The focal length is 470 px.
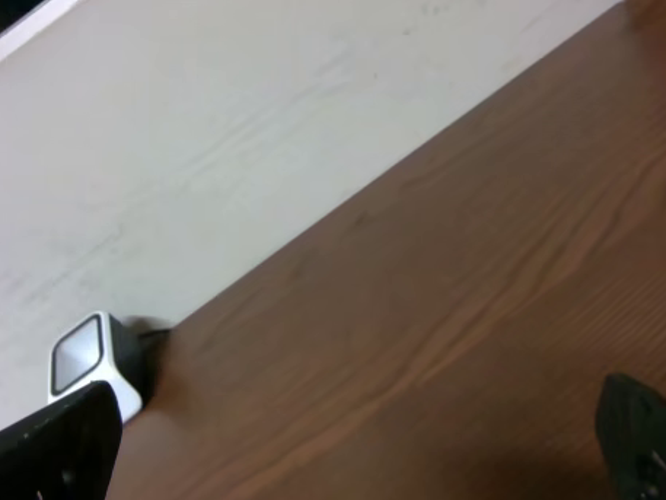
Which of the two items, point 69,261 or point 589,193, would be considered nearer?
point 589,193

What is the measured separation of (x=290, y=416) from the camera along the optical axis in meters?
0.370

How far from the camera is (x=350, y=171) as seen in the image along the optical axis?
0.608 metres

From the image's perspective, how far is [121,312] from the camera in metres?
0.616

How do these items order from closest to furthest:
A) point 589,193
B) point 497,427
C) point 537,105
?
point 497,427, point 589,193, point 537,105

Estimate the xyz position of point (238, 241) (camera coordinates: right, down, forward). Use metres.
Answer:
(-0.120, -0.011, 0.612)

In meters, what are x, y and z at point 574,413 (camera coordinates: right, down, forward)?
(0.127, 0.086, 0.241)

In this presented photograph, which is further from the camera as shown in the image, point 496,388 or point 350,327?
point 350,327

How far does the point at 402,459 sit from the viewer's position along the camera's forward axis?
0.282 metres

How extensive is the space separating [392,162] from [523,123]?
0.173 metres

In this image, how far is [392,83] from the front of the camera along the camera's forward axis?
57.8cm

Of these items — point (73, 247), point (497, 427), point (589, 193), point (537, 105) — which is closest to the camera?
point (497, 427)

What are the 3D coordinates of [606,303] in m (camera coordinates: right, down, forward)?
(0.166, 0.033, 0.278)

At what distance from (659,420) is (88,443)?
97 mm

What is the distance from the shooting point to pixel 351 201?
0.608 meters

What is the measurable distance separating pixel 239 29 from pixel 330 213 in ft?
0.787

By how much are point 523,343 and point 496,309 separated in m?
0.039

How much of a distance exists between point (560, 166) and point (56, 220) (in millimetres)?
543

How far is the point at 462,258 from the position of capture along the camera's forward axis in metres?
0.393

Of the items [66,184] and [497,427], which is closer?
[497,427]

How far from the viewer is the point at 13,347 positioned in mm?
605

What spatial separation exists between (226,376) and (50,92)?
353mm

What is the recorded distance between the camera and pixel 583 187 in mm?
369
